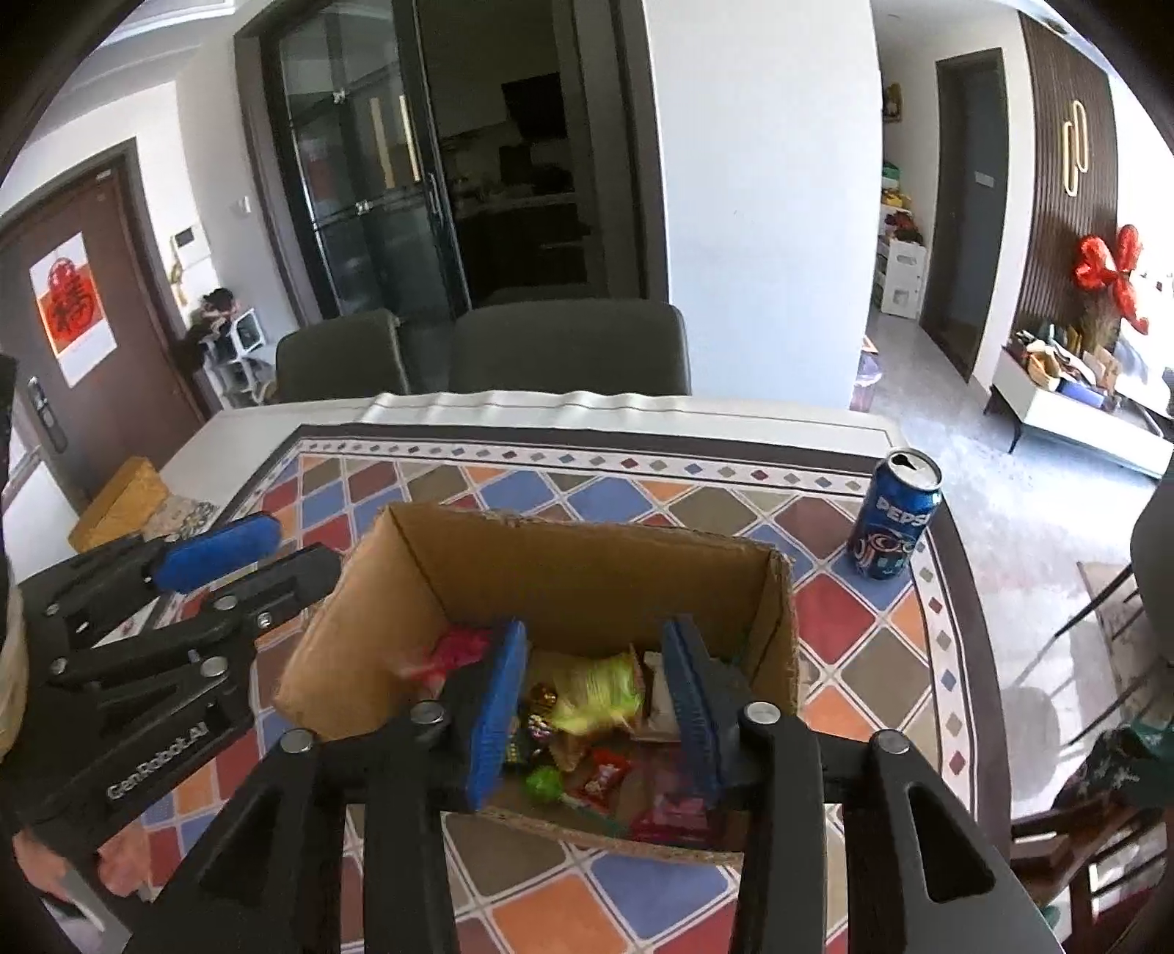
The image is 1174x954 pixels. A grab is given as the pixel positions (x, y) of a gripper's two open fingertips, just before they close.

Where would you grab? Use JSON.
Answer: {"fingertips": [[860, 476], [944, 520]]}

